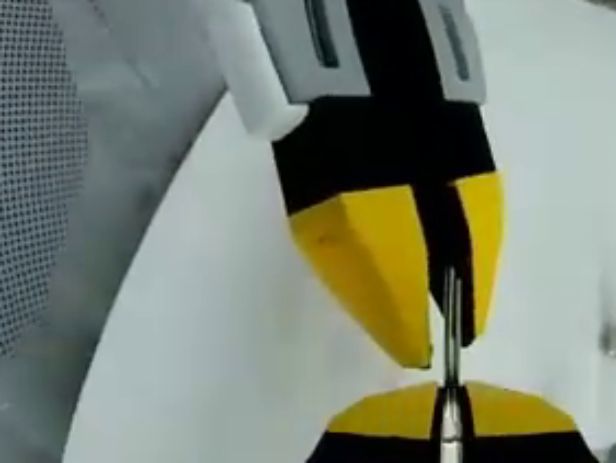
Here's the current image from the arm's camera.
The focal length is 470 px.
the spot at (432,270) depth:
0.12 metres
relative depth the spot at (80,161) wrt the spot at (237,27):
0.15 metres
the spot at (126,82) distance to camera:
0.26 metres
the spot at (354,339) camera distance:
0.21 metres
